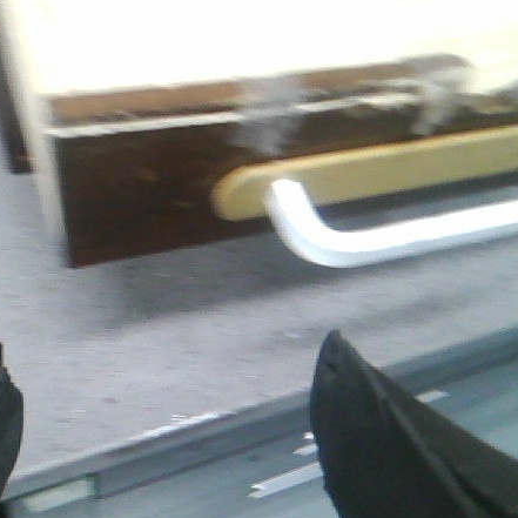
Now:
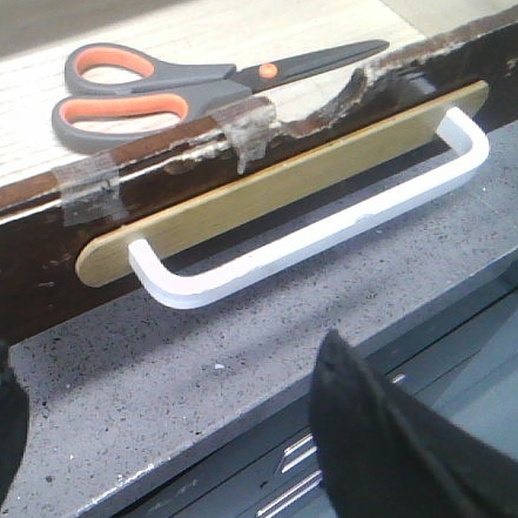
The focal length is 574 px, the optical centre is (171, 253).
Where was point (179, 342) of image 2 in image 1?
[255, 301]
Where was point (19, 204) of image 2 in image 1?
[196, 107]
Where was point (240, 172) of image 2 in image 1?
[417, 134]
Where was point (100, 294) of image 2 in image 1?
[222, 229]
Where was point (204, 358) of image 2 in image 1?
[278, 324]
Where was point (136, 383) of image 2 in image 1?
[206, 330]
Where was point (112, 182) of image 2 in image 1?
[290, 109]
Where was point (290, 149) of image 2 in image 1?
[471, 123]
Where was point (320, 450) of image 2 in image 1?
on the gripper
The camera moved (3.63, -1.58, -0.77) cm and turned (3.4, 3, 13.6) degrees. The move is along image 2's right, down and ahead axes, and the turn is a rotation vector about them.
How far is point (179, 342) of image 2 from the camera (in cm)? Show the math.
Match in image 1: (255, 301)
Lens distortion: small
Without the rotation = (255, 301) rotated by (-3.4, -3, -13.6) degrees = (238, 317)
Disparity in x = 238 - 179 = 59 px
Pixels from centre = 238 - 171 = 67 px
Depth = (focal length * move right - pixels from centre * move ahead) / disparity = (574 * 3.63 - 67 * (-0.77)) / 59 = (2083.62 - (-51.59)) / 59 = 2135.21 / 59 = 36.2 cm
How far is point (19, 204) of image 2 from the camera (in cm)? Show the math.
Match in image 1: (196, 107)
Lens distortion: small
Without the rotation = (196, 107) rotated by (-3.4, -3, -13.6) degrees = (135, 144)
Disparity in x = 135 - 19 = 116 px
Pixels from centre = 135 - 171 = -36 px
Depth = (focal length * move right - pixels from centre * move ahead) / disparity = (574 * 3.63 - (-36) * (-0.77)) / 116 = (2083.62 - 27.72) / 116 = 2055.9 / 116 = 17.7 cm
